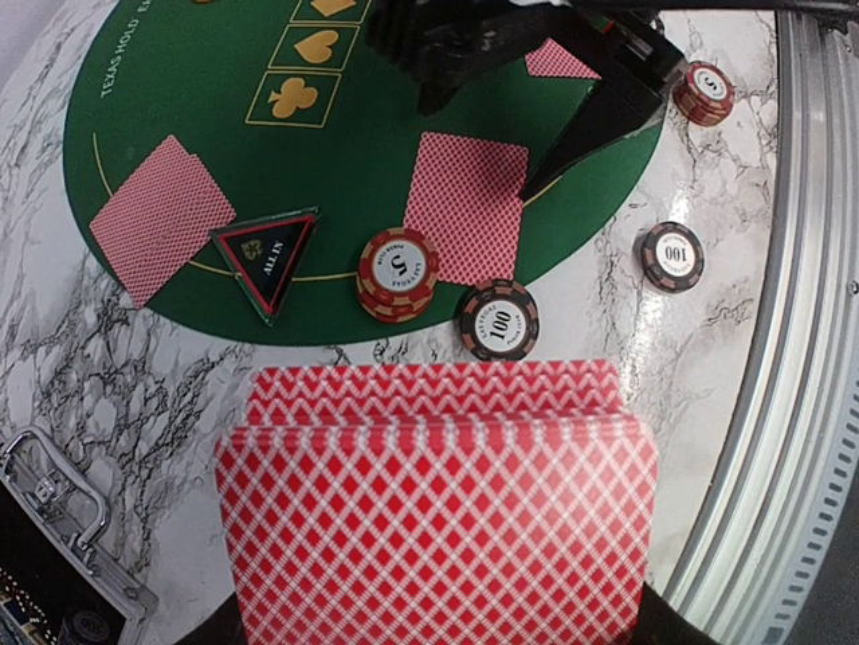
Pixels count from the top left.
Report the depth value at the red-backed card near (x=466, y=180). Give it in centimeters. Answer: The red-backed card near (x=466, y=180) sits about 24.5 centimeters away.
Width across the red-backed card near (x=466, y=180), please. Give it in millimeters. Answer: I'd put it at 62 millimeters.
